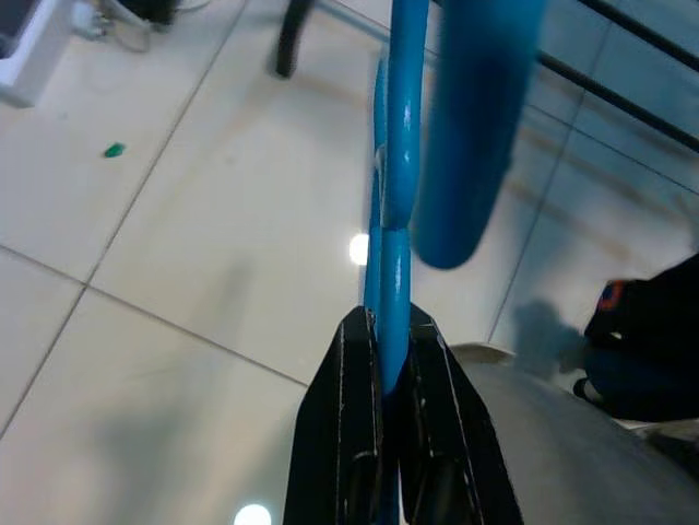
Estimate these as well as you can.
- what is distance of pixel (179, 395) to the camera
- Roughly 60.6 cm.
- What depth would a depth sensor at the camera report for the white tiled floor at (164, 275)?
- Roughly 61.9 cm.
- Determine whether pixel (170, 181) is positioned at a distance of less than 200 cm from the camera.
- Yes.
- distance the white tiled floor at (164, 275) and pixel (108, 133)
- Roughly 21.9 cm.
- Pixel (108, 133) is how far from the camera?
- Roughly 63.0 cm.
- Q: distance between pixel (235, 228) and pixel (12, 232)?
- Roughly 29.8 cm.
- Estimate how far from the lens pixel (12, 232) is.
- Roughly 59.9 cm.
